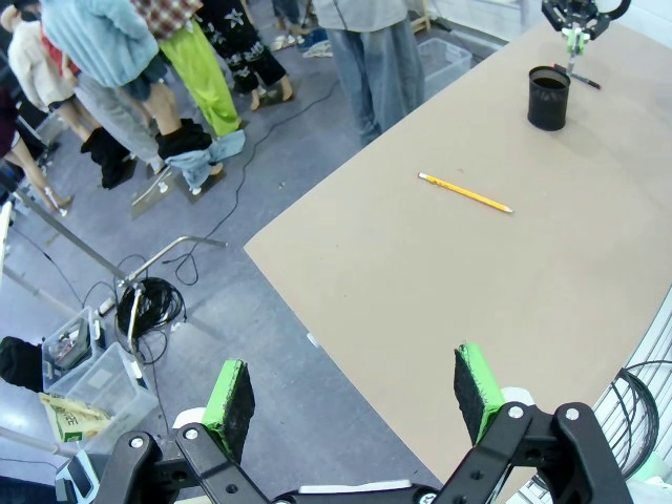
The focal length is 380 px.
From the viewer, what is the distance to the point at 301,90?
100.68 inches

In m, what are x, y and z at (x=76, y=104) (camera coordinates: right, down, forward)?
(-1.928, -1.138, 2.215)

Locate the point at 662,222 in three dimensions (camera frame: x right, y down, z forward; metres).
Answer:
(0.537, -0.057, 0.456)

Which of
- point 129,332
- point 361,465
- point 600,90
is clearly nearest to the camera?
point 600,90

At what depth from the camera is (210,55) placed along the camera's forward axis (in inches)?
79.95

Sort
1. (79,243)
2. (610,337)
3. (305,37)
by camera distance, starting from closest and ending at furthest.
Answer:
(610,337) < (79,243) < (305,37)

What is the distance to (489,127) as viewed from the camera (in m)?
0.662

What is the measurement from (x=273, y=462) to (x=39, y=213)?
4.524 feet

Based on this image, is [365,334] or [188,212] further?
[188,212]

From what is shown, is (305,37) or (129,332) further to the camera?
(305,37)

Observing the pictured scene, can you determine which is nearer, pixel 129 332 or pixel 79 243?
pixel 79 243

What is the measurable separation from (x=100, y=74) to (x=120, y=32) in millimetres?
249

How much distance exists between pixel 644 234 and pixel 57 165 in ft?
16.537

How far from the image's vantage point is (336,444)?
1285 mm

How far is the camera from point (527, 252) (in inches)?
20.34

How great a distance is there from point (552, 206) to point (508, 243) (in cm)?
10.6

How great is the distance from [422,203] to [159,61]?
1.683 m

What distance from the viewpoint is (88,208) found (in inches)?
107.87

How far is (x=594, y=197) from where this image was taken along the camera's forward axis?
1.705 ft

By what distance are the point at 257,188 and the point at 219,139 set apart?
57.1 cm

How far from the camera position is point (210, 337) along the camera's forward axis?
169.2 centimetres

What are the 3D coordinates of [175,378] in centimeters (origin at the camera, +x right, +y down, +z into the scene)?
(-75.1, 57.4, 163.4)

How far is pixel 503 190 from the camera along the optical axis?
0.583m
